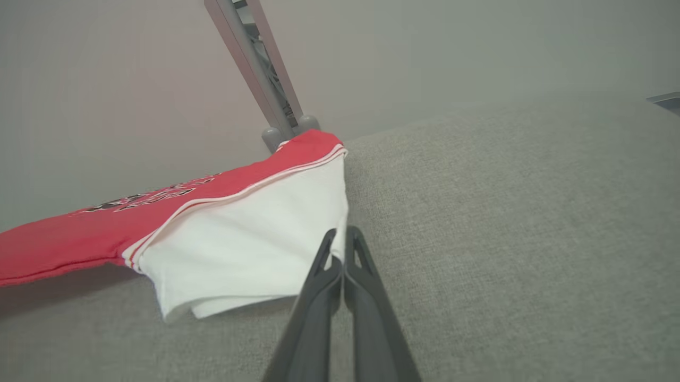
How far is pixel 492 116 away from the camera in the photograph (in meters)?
0.228

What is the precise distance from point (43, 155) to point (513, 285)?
0.741 meters

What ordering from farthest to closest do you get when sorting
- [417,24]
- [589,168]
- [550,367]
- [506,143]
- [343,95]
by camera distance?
[343,95] > [417,24] > [506,143] > [589,168] > [550,367]

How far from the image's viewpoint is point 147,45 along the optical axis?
36.8cm

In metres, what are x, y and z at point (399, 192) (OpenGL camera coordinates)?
(0.044, 0.014, -0.191)

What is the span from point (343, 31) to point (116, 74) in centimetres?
35.0

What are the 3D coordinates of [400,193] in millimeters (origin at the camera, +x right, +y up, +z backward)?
(44, 13, -190)

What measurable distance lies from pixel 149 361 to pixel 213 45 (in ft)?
1.350

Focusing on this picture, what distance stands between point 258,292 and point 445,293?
0.324 feet

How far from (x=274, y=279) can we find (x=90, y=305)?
6.14 inches

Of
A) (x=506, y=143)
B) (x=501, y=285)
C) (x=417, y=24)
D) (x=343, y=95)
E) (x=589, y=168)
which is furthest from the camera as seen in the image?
(x=343, y=95)

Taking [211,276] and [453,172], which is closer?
[211,276]

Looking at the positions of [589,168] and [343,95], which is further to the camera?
[343,95]

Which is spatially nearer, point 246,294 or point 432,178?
point 246,294

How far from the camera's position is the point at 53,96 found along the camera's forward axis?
398 mm

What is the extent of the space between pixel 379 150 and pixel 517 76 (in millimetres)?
420

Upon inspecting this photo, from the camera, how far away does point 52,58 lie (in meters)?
0.358

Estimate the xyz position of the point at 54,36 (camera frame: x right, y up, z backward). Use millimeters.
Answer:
(-392, 242, -338)

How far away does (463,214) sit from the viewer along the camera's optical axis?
167mm

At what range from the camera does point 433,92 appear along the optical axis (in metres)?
0.480

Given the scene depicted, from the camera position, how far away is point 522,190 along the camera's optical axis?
169mm

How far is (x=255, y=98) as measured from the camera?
45.4 cm

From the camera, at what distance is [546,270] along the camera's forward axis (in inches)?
5.31
